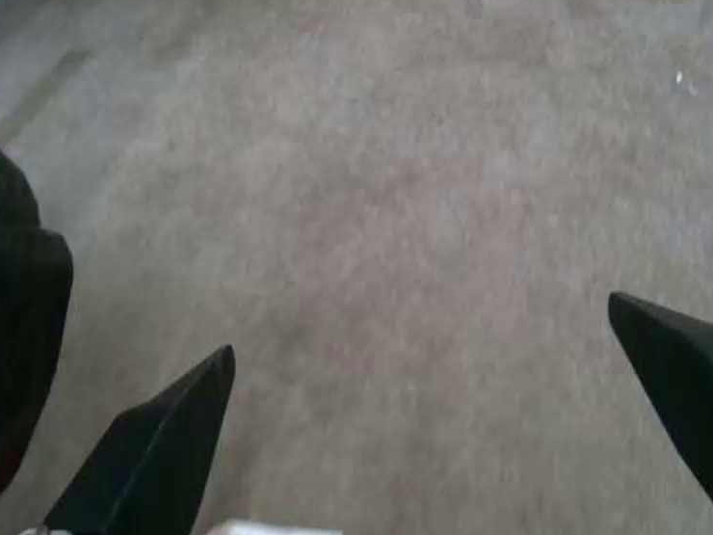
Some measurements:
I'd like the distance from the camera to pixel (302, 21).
I'd say 60.3 cm.
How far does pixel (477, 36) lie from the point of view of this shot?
The camera is 52.6 cm from pixel (477, 36).
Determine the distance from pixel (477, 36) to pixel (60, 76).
Around 53.1 cm.
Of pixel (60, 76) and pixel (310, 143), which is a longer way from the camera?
Pixel (60, 76) is further.
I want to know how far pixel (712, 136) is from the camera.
39.3 cm.
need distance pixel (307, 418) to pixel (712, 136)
Estimated: 39.2 cm.
